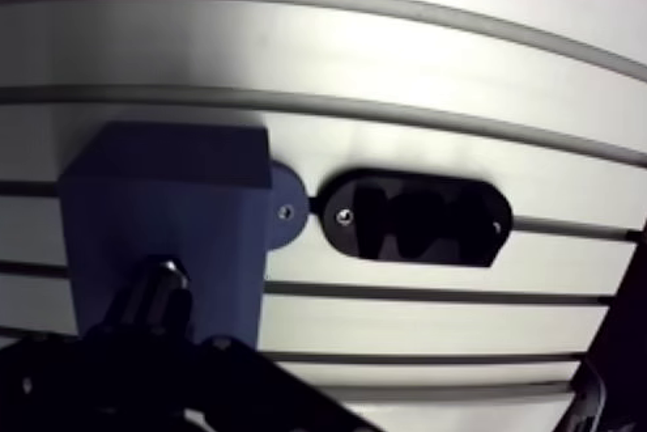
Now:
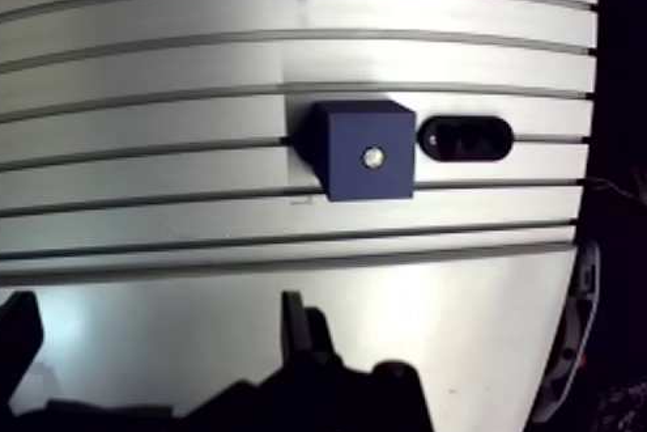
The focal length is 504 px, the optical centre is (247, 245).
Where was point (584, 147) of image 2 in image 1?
[630, 247]
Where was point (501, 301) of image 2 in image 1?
out of view
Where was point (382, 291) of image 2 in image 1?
out of view
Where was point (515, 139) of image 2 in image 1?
[513, 227]
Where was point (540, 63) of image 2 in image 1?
[587, 91]
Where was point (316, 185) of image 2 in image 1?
hidden
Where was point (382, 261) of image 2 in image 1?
hidden
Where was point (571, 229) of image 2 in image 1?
[574, 366]
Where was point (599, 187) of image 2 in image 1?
hidden
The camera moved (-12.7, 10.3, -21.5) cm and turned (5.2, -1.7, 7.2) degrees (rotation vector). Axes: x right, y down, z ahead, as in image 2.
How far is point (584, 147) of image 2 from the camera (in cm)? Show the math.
Same point in image 1: (630, 247)
Lens distortion: too large to triangulate
Depth by eye ≈ 46.3 cm
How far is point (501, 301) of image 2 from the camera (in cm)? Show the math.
Same point in image 1: out of view, so can't triangulate
Depth by eye ≈ 53.0 cm
